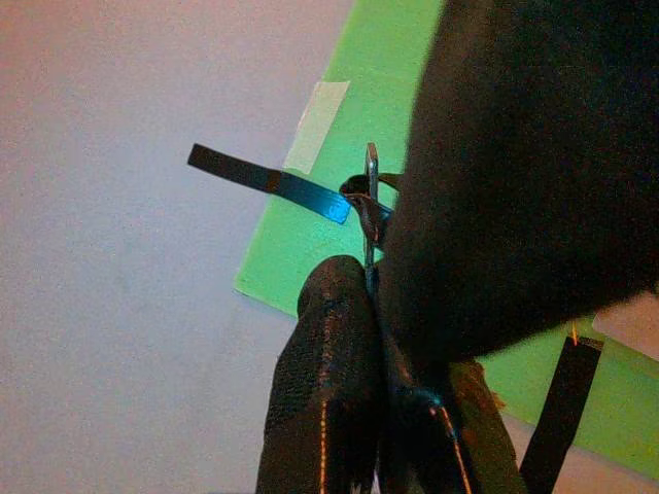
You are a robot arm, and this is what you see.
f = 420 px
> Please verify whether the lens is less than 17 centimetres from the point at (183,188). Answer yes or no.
No
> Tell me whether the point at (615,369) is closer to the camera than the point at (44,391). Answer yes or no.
Yes
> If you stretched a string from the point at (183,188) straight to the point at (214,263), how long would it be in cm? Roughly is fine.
Measured in 3D, the distance from the point at (183,188) to the point at (214,263) is 7 centimetres.
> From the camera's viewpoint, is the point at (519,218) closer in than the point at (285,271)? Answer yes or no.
Yes
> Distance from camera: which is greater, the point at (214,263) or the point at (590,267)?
Comparing the point at (590,267) and the point at (214,263), the more distant object is the point at (214,263).
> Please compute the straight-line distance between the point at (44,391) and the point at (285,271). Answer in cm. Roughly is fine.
In the real scene, the point at (44,391) and the point at (285,271) are separated by 22 centimetres, point to point.
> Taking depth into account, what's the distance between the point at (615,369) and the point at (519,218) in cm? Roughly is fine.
The direct distance between the point at (615,369) and the point at (519,218) works out to 25 centimetres.
